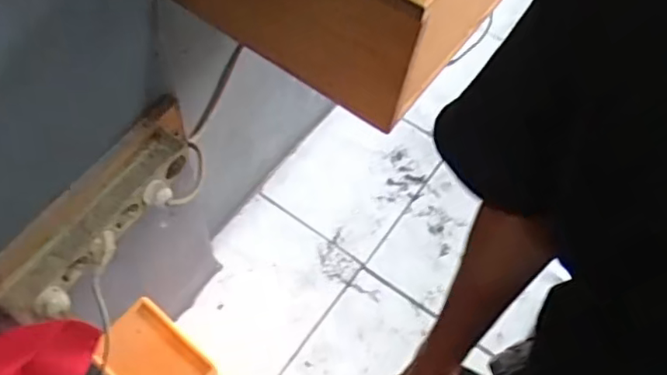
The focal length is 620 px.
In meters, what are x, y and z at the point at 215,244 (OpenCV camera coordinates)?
(-0.256, 0.125, 1.322)

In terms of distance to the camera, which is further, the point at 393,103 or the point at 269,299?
the point at 269,299

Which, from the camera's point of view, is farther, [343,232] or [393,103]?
[343,232]

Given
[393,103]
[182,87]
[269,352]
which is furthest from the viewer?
[269,352]

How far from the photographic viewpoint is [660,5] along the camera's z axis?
1.290ft

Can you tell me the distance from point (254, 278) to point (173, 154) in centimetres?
62.1

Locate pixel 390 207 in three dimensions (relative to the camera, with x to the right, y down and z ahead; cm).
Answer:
(12.9, 4.6, 143.1)

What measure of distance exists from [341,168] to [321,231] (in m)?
0.17

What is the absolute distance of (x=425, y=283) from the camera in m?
1.35

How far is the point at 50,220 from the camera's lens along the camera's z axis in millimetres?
667

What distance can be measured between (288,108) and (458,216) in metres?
0.46

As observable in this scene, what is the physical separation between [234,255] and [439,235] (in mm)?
459

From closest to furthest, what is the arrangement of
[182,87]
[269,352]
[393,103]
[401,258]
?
[393,103]
[182,87]
[269,352]
[401,258]

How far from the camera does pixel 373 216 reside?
1.41 metres

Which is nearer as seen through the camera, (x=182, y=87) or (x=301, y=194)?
(x=182, y=87)

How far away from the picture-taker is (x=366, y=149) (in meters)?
1.47

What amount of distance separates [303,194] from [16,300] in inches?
32.68

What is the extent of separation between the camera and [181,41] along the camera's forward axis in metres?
0.83

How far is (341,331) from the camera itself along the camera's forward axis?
127.6cm

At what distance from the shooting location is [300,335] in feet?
4.15

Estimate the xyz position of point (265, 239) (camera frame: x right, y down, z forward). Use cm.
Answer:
(-15.3, 11.6, 136.8)

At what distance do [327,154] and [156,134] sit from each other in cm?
73.7

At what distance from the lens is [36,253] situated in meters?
0.66
